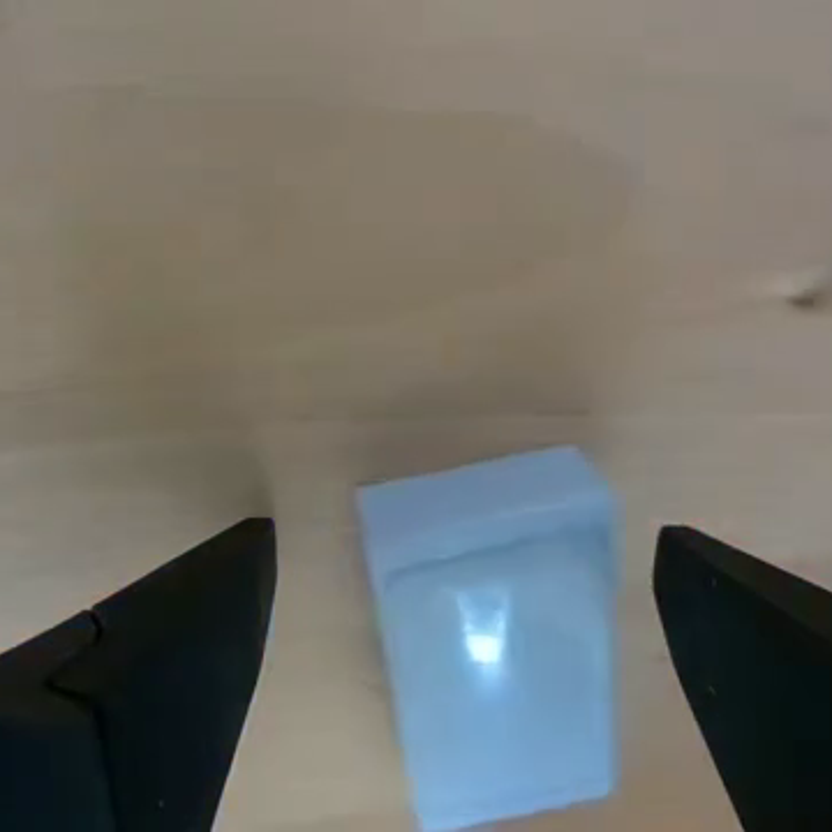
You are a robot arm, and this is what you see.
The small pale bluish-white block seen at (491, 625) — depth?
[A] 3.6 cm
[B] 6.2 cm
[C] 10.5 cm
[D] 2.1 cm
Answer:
[C] 10.5 cm
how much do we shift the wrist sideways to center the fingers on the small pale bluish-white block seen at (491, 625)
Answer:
Right: 0.4 cm.
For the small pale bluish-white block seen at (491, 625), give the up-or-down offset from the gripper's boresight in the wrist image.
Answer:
Down: 0.7 cm.
